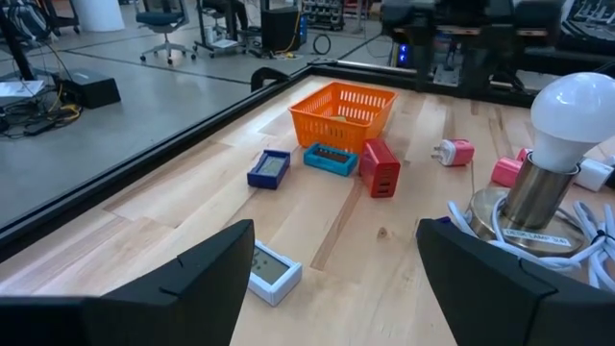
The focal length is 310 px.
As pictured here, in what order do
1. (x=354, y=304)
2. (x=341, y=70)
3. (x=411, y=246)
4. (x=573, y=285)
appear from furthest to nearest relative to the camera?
(x=341, y=70), (x=411, y=246), (x=354, y=304), (x=573, y=285)

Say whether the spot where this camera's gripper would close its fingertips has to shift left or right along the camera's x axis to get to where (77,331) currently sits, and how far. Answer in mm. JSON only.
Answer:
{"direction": "left", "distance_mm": 37}

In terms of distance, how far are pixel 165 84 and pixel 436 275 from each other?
146.39 inches

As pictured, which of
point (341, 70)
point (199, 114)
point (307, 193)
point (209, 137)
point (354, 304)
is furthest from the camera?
point (199, 114)

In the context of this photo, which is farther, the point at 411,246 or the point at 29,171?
the point at 29,171

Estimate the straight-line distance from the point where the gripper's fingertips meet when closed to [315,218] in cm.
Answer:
20.5

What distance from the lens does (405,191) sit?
0.358 meters

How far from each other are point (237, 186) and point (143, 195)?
100 mm

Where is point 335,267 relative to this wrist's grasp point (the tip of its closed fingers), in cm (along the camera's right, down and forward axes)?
(1.1, 5.8, 15.2)

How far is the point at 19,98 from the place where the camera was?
2537 mm

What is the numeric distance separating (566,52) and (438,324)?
0.922 meters

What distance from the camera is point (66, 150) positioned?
2.101 metres

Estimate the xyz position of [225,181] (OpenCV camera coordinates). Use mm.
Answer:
(-99, 6, 365)

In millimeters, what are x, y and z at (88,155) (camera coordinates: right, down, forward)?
(-1469, -138, 2047)

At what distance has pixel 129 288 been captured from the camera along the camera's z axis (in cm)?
6.0

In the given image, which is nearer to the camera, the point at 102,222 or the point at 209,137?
the point at 102,222

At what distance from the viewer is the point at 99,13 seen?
484.1 centimetres

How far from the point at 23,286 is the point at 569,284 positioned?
329 mm

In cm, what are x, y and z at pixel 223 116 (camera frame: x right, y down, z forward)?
(-13.6, -9.3, 48.9)

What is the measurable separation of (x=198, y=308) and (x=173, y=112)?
291.3 cm

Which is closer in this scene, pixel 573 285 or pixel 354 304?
pixel 573 285

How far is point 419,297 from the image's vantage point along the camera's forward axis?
238 millimetres

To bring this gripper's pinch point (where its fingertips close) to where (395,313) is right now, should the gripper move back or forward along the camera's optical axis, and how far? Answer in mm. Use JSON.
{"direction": "forward", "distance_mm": 117}

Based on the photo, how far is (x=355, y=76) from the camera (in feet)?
2.417

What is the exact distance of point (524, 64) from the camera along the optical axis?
2.819ft

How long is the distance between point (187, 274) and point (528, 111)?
707 mm

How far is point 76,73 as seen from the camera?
292.9 cm
